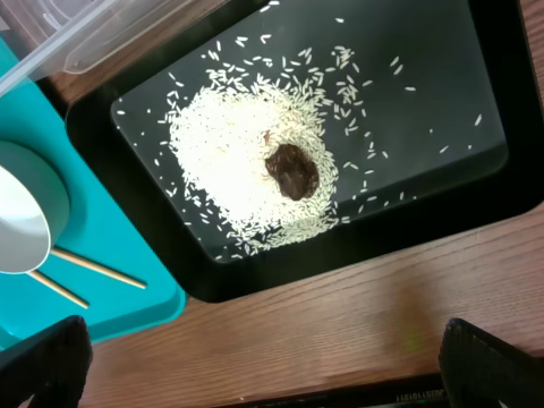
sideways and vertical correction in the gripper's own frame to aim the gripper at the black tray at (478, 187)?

14.7 cm right, 2.4 cm down

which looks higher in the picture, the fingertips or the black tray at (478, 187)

The black tray at (478, 187)

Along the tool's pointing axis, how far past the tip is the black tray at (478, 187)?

About 16.3 cm

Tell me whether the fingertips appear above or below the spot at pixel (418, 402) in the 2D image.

Above

